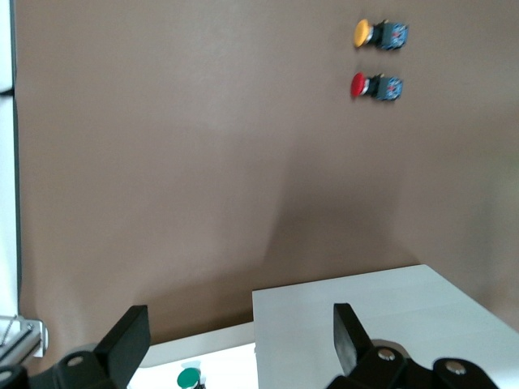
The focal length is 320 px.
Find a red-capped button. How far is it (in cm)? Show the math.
Pixel: (359, 80)
Opposite edges: (355, 95), (361, 72)
Size in the image = sqrt((361 - 355)^2 + (95 - 72)^2) = 24 px
Real size: about 3.8 cm
Depth = focal length * real size / size in the image = 320 * 3.8 / 24 = 50.7 cm
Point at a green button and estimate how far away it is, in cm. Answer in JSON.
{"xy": [190, 377], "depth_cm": 54.4}
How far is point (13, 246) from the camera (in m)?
0.56
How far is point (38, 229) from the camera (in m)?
0.56
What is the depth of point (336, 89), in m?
0.54
